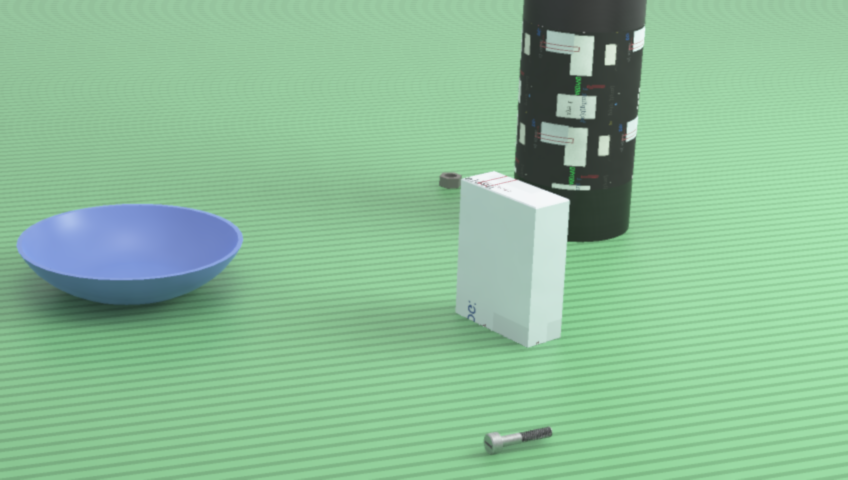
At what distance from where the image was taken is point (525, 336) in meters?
0.998

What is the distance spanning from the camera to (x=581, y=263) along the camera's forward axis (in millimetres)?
1142

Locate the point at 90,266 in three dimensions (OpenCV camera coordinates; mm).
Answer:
(-224, 18, 1095)

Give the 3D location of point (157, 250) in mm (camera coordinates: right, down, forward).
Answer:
(-183, 7, 1116)

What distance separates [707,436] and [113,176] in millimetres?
588

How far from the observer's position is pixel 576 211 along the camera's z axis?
1.175m

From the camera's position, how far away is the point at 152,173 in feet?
4.277

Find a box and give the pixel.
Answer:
(511,258)

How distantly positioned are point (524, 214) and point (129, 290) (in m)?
0.248

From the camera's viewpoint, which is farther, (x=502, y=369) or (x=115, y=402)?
(x=502, y=369)

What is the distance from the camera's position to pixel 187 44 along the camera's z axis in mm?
1726

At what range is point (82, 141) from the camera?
54.35 inches

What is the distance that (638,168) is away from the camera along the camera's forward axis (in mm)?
1359

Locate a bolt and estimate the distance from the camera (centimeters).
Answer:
(499, 441), 86.0 centimeters

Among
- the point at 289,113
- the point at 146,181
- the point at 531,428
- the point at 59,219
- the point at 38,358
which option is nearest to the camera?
the point at 531,428

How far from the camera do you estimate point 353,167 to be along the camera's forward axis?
52.61 inches

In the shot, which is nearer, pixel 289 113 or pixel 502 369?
pixel 502 369

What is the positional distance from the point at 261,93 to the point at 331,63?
0.141m

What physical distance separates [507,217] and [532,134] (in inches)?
7.68
